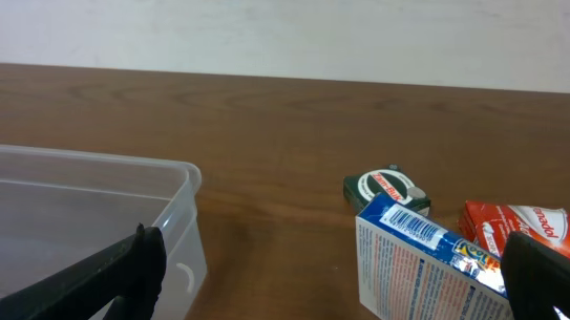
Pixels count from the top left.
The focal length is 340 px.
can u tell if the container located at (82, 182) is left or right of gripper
Left.
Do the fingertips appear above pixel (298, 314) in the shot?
Yes.
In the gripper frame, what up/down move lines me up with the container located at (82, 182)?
0.076 meters down.
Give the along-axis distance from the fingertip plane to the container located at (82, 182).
0.155 meters.
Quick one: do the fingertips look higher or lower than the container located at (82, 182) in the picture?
Lower.
